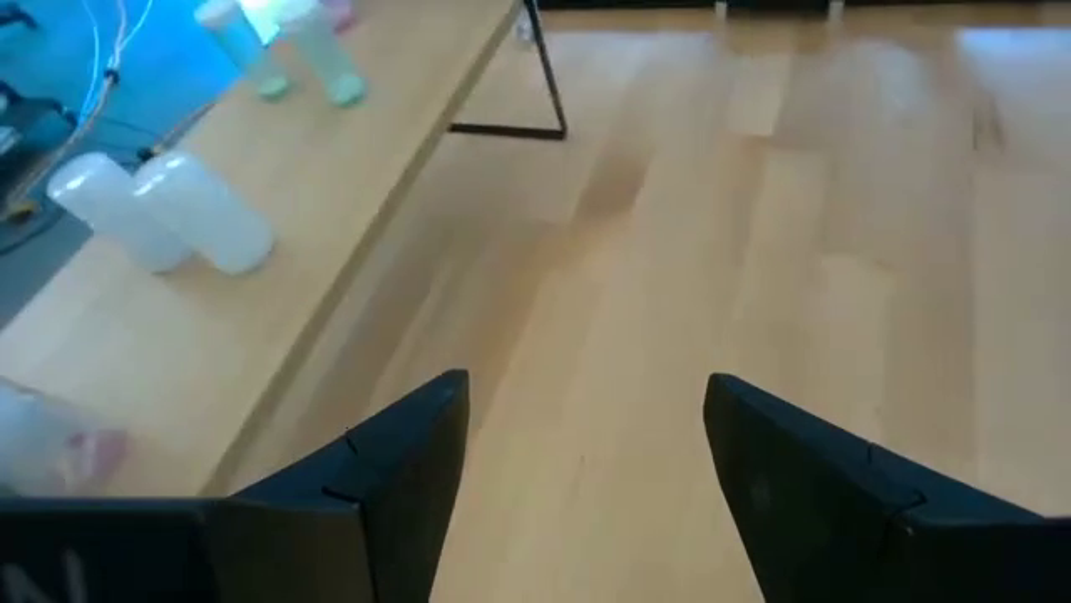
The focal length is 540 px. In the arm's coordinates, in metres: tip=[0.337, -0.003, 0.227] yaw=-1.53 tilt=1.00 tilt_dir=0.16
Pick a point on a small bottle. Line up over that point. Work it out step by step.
Small bottle: pixel (91, 185)
Going straight down, the gripper lands at: (641, 595)
Gap right in the image: about -0.239 m
Gap up in the image: about 0.152 m
Image right, in the arm's axes = (cos(yaw), sin(yaw)) = (cos(-1.53), sin(-1.53)) = (0.041, -0.999)
Image up, in the arm's axes = (-sin(yaw), cos(yaw)) = (0.999, 0.041)
Move = gap right * image right + gap up * image up = -0.239 * (0.041, -0.999) + 0.152 * (0.999, 0.041) = (0.142, 0.245) m
Goal = tip + move = (0.337, -0.003) + (0.142, 0.245) = (0.479, 0.242) m
Distance to move = sqrt(0.142^2 + 0.245^2) = 0.283 m
Lined up before moving (within 0.02 m)? 0.283 >= 0.02, so no
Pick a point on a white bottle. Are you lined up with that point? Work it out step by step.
White bottle: pixel (184, 195)
Going straight down, the gripper lands at: (641, 595)
Gap right in the image: about -0.185 m
Gap up in the image: about 0.140 m
Image right, in the arm's axes = (cos(yaw), sin(yaw)) = (cos(-1.53), sin(-1.53)) = (0.041, -0.999)
Image up, in the arm's axes = (-sin(yaw), cos(yaw)) = (0.999, 0.041)
Move = gap right * image right + gap up * image up = -0.185 * (0.041, -0.999) + 0.140 * (0.999, 0.041) = (0.132, 0.191) m
Goal = tip + move = (0.337, -0.003) + (0.132, 0.191) = (0.469, 0.188) m
Distance to move = sqrt(0.132^2 + 0.191^2) = 0.232 m
Lined up (within 0.02 m)? 0.232 >= 0.02, so no
